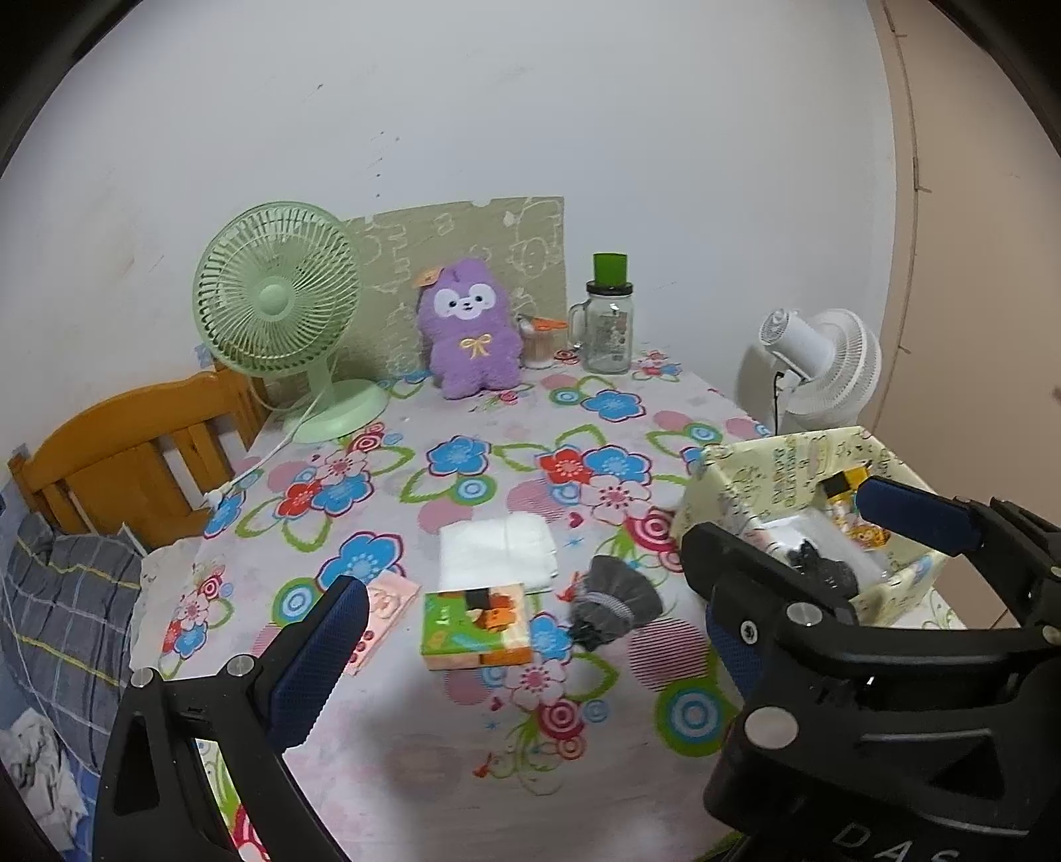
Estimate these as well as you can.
Suppose a sound pulse were emitted from the camera. Which would it hit later, the pink pack at (380, 612) or the green lid?
The green lid
If a grasp were aimed at the exact centre of this view, on which side of the green desk fan would the gripper close, right or left?
Right
If depth is the z coordinate along the optical axis, pointing away from the lens, is the depth of the pink pack at (380, 612) lower than that of the purple plush?
Yes
For the quickest grab of the green desk fan, should the gripper parked at the left or right edge of the picture be used?
Left
To get the green desk fan sharp after focusing on the purple plush, would the focus have to move farther out?
No
If the lens is focused on the green-and-orange tissue pack at (475, 622), should I tell the photographer to turn the focus nearer or farther to sharpen the green desk fan?
Farther
